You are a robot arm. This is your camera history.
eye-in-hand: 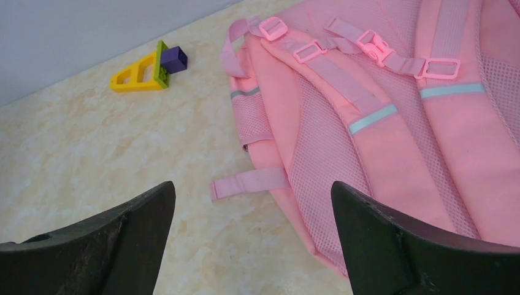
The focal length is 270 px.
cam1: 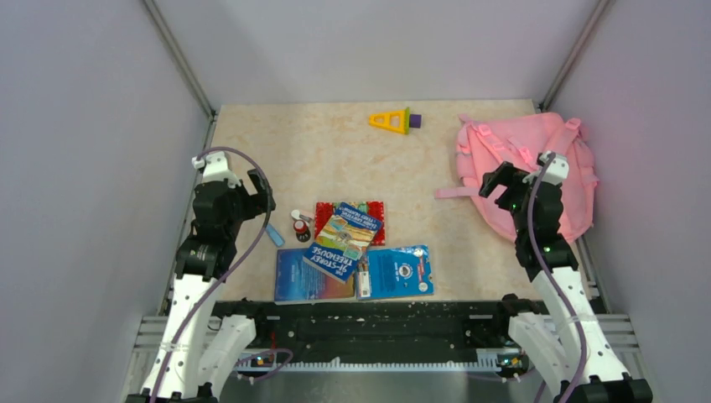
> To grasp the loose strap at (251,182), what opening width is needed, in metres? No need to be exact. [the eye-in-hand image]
0.03 m.
